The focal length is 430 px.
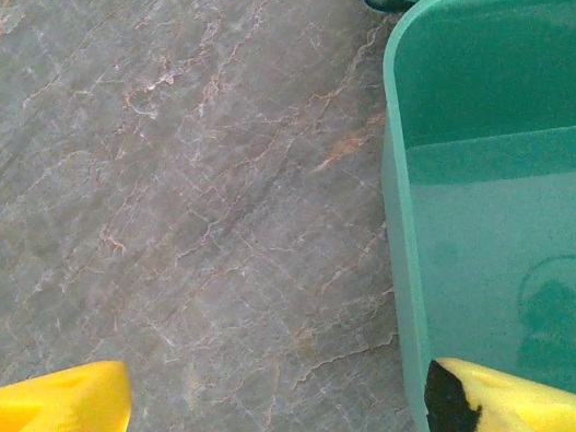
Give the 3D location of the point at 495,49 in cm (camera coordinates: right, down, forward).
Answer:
(7.1, -5.7, 15.2)

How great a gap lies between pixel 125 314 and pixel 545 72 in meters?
0.24

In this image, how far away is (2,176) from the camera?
11.25 inches

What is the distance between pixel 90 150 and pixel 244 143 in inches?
4.15

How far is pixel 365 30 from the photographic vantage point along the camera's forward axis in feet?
0.84

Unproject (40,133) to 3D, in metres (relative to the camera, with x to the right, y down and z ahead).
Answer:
(-0.169, -0.056, 0.286)

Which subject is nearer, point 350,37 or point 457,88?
point 457,88

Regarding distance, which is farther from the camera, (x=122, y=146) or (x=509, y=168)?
(x=122, y=146)

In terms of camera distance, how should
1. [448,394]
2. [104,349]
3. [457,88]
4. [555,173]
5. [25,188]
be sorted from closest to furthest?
[448,394]
[457,88]
[555,173]
[104,349]
[25,188]

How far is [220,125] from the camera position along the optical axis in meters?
0.26

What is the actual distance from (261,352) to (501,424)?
0.610ft

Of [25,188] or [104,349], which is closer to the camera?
[104,349]

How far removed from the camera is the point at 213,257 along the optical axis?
25.1 centimetres

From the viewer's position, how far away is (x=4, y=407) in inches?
2.73

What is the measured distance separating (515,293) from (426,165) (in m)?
0.08

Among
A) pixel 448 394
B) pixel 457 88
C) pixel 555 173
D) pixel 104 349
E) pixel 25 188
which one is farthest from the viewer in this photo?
pixel 25 188

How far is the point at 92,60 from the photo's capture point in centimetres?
28.7

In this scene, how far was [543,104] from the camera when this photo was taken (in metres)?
0.20

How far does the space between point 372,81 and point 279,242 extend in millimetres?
107

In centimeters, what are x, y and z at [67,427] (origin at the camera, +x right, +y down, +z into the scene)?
(-3.7, 3.5, 6.9)

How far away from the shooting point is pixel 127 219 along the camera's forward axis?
26.5 cm

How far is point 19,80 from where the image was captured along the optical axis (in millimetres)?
296

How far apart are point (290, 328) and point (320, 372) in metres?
0.03
